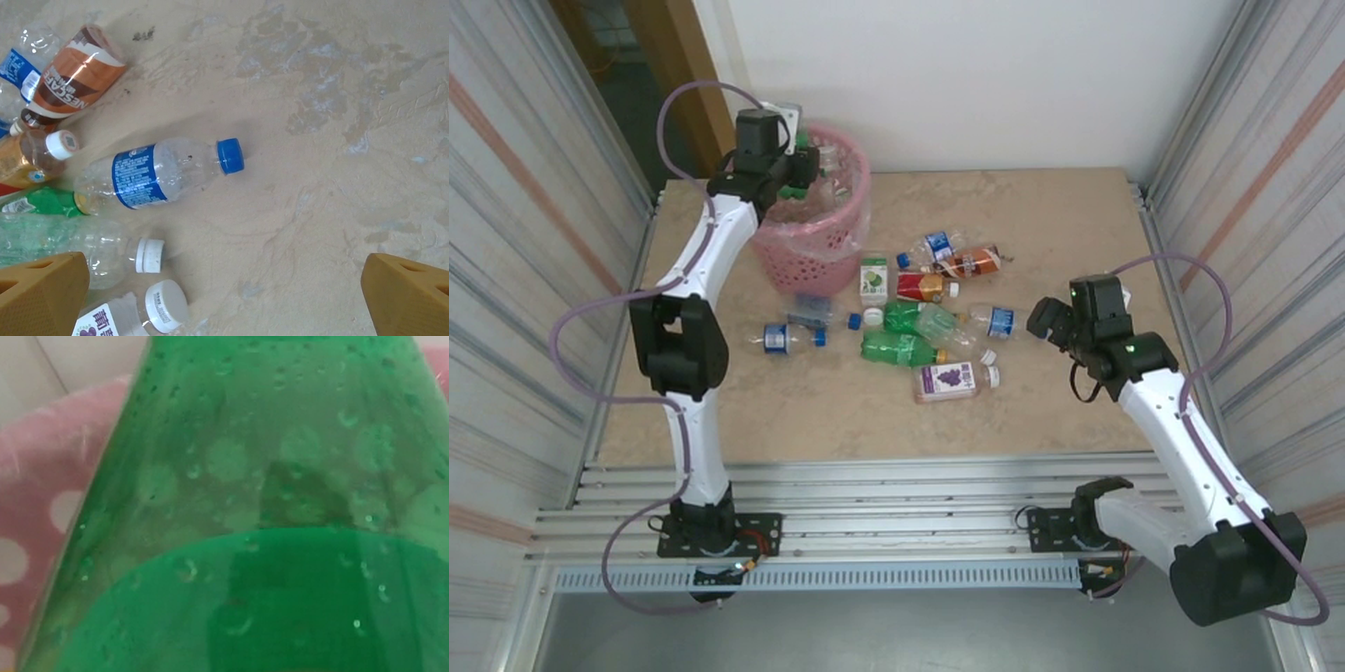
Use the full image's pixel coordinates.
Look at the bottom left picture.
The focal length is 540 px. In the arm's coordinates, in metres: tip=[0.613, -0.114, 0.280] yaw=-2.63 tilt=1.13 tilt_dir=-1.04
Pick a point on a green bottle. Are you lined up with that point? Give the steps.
Green bottle: pixel (290, 544)
Going straight down, the gripper lands at: (302, 653)
Offset right in the picture ≈ 0.000 m
Offset up in the picture ≈ -0.004 m
Picture right, in the arm's axes = (cos(yaw), sin(yaw)) = (cos(-2.63), sin(-2.63)) = (-0.872, -0.490)
Picture up, in the arm's axes = (-sin(yaw), cos(yaw)) = (0.490, -0.872)
Move = offset right × picture right + offset up × picture up = 0.000 × (-0.872, -0.490) + (-0.004) × (0.490, -0.872) = (-0.002, 0.003) m
New position = tip + move = (0.613, -0.114) + (-0.002, 0.003) = (0.611, -0.111) m
Length of the move = √((-0.002)² + 0.003²) = 0.004 m
Lined up (within 0.02 m)? 0.004 < 0.02, so yes
